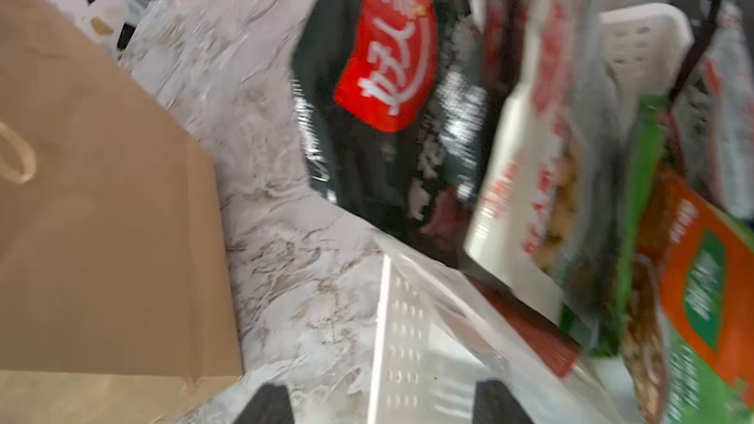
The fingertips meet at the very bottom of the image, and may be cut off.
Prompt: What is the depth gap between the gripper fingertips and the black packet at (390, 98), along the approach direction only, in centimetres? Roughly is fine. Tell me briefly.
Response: The black packet at (390, 98) is 14 centimetres ahead.

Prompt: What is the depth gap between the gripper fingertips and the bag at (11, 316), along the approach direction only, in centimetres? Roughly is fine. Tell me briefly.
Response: The bag at (11, 316) is 13 centimetres ahead.

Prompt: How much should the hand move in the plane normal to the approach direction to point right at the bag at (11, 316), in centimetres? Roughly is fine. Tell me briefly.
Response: Move 22 centimetres to the left and 11 centimetres down.

